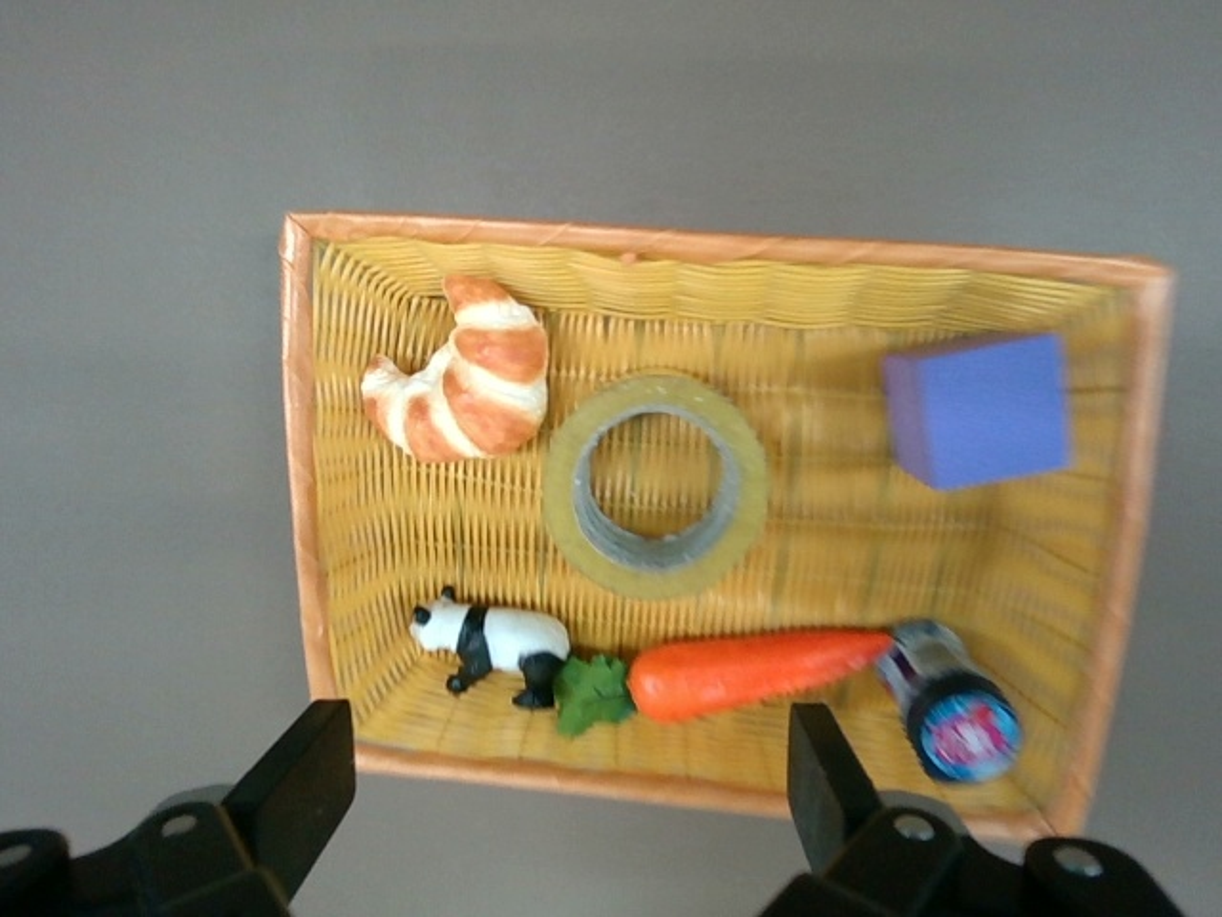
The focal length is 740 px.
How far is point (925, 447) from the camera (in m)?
0.33
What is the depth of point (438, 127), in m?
0.39
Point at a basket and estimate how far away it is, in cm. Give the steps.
Location: (783, 323)
Opposite edges: (292, 491), (1139, 554)
Span in pixels = √((1139 - 292)² + (554 - 491)²) = 849 px
Actual span ≈ 39.7 cm
Depth = focal length × actual span / span in pixels = 740 × 39.7 / 849 = 34.6 cm
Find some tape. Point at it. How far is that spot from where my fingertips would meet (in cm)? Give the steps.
Where the fingertips would meet: pixel (570, 746), depth ≈ 16.4 cm
Tape: pixel (634, 564), depth ≈ 37.6 cm
Forward = object depth - fingertip depth = 37.6 - 16.4 = 21.2 cm
Right of the fingertips ≈ 1.9 cm
Down from the fingertips ≈ -1.3 cm
Straight-line distance = √(forward² + right² + down²) = √(21.2² + 1.9² + (-1.3)²) = 21.3 cm
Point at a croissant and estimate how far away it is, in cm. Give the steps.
Location: (478, 402)
Opposite edges: (406, 450), (529, 311)
Span in pixels = √((529 - 406)² + (450 - 311)²) = 186 px
Actual span ≈ 9.4 cm
Depth = focal length × actual span / span in pixels = 740 × 9.4 / 186 = 37.4 cm
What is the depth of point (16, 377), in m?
0.43
